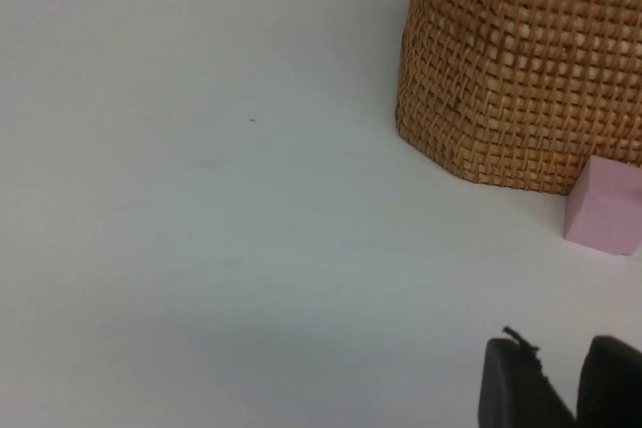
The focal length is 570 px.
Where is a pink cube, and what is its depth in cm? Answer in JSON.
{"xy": [611, 209], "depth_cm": 28.5}
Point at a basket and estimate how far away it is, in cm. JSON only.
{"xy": [546, 83], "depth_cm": 27.9}
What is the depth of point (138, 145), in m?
0.321
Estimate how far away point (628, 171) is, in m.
0.297
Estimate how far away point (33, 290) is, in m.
0.245
